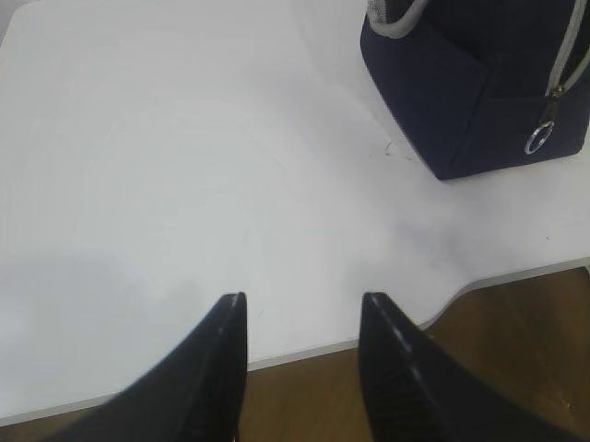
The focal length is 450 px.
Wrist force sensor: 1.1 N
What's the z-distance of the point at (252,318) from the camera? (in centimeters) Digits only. 34.5
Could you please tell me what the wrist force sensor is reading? The wrist force sensor is reading 1.1 N.
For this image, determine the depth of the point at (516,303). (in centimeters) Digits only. 103.7
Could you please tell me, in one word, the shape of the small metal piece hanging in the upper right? Oval
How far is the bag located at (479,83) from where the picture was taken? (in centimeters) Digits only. 32.2
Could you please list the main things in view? I can see a white table, a dark blue bag-like item with straps, a brown floor and two black gripper fingers.
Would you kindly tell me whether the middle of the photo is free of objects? Yes, it's clear.
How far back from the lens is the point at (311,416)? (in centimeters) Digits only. 84.8
